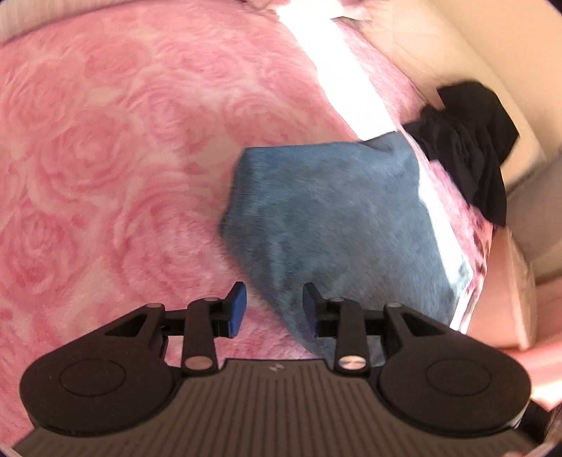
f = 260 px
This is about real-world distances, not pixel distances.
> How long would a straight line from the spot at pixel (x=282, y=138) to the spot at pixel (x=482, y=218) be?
Around 511 mm.
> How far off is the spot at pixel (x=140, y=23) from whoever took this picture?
Approximately 237 mm.
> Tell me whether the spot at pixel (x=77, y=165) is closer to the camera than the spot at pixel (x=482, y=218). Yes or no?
Yes.
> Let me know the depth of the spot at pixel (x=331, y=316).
100 mm.
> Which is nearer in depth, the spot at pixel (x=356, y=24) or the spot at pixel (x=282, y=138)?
The spot at pixel (x=282, y=138) is closer to the camera.
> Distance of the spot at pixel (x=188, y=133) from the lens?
Looks like 228 mm.
